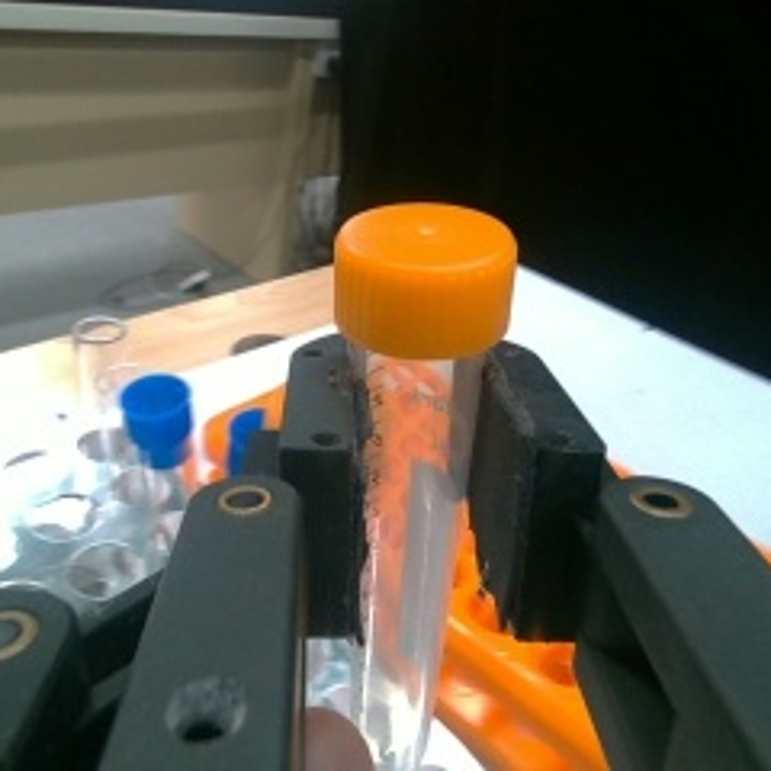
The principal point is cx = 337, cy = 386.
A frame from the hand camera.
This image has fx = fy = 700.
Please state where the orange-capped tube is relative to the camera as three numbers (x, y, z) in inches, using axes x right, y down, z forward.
(0.4, -0.5, 3.2)
